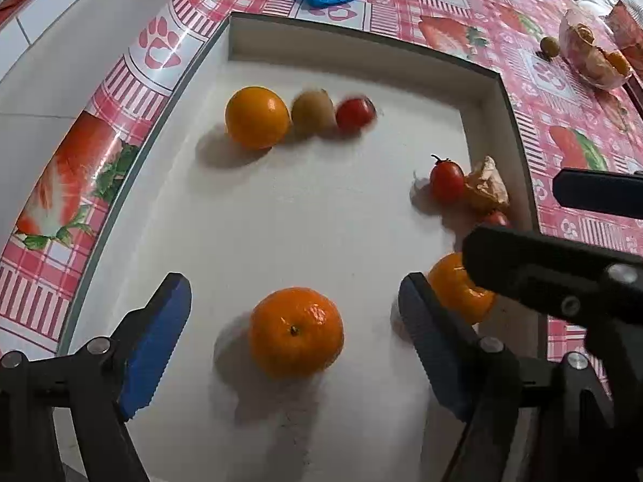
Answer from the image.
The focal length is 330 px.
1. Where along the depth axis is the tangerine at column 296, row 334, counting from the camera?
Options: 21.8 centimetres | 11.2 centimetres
11.2 centimetres
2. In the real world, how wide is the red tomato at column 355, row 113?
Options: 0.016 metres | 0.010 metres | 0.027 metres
0.027 metres
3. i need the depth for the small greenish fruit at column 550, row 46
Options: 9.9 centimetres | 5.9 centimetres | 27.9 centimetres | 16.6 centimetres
27.9 centimetres
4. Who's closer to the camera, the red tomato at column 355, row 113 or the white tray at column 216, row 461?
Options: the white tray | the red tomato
the white tray
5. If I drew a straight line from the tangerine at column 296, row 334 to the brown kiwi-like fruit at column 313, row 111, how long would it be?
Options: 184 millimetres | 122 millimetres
122 millimetres
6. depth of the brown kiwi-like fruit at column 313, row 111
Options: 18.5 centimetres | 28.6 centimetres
18.5 centimetres
